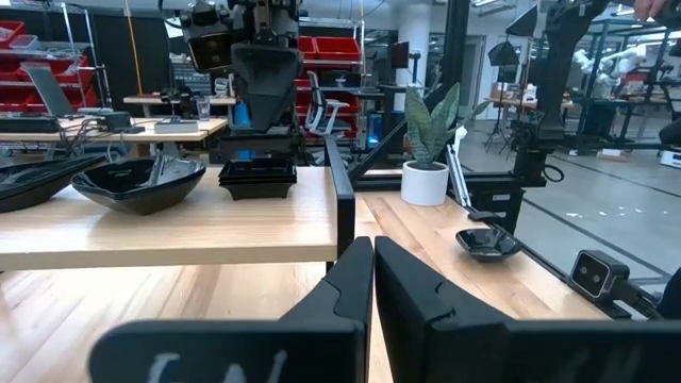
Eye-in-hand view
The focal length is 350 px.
Is it the point at (341,20) or the point at (88,249) that's closer to the camera?
The point at (88,249)
I'd like the distance from the camera to the point at (173,170).
About 0.29 metres
So how far away from us is the point at (252,36) in this picture?
About 0.32 metres
depth from camera for the point at (37,35)
About 3.51 metres
distance the point at (88,249) and the point at (37,35)
About 4.75 metres
